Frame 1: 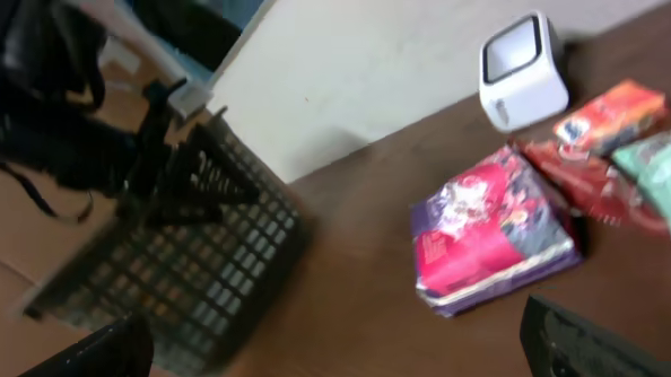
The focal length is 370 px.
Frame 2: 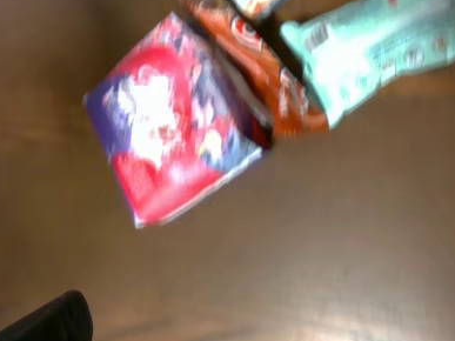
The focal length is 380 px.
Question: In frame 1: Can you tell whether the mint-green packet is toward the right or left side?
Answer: Right.

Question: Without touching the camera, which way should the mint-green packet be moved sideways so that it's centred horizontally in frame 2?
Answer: Left.

